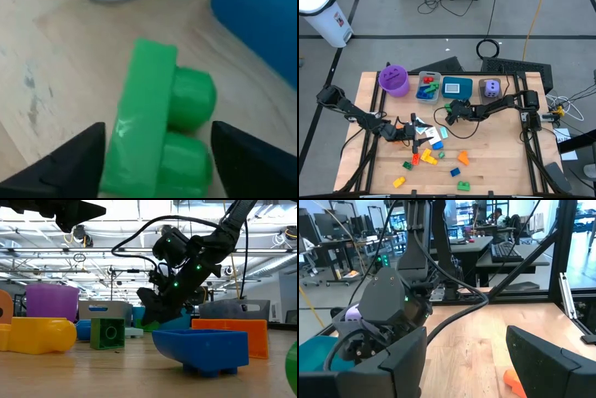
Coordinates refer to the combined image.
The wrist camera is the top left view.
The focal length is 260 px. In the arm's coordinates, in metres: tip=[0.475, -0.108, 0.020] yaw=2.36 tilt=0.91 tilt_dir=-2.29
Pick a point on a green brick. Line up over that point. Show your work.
Green brick: pixel (154, 138)
Going straight down, the gripper lands at: (158, 130)
Gap right in the image ≈ -0.002 m
Gap up in the image ≈ -0.009 m
Image right, in the arm's axes = (cos(yaw), sin(yaw)) = (cos(2.36), sin(2.36)) = (-0.710, 0.704)
Image up, in the arm's axes = (-sin(yaw), cos(yaw)) = (-0.704, -0.710)
Move = gap right × image right + gap up × image up = -0.002 × (-0.710, 0.704) + (-0.009) × (-0.704, -0.710) = (0.008, 0.005) m
Target = tip + move = (0.475, -0.108) + (0.008, 0.005) = (0.483, -0.103) m
Length of the move = √(0.008² + 0.005²) = 0.009 m
Lined up before the move (within 0.02 m)? 0.009 < 0.02, so yes
